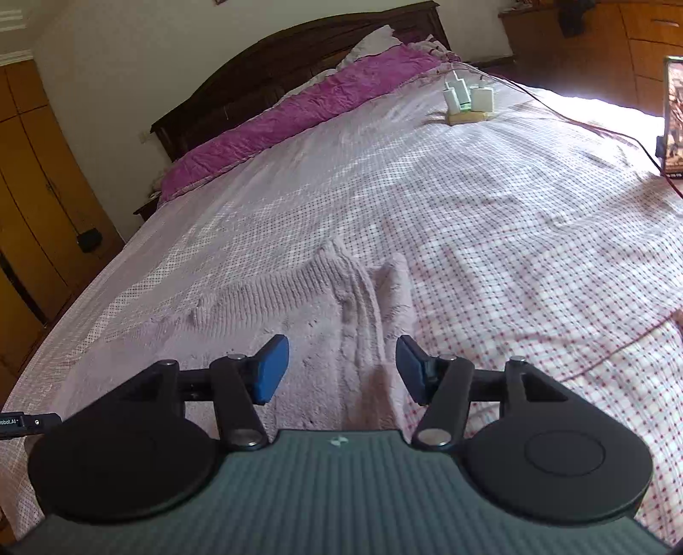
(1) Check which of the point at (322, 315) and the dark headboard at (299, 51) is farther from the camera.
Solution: dark headboard at (299, 51)
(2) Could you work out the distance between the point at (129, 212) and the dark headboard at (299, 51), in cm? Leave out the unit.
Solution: 189.1
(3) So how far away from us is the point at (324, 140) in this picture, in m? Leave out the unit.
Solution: 0.965
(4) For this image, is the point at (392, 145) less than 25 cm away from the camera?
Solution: nope
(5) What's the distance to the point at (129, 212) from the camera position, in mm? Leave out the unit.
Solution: 2263
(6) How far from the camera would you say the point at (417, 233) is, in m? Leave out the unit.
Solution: 0.296
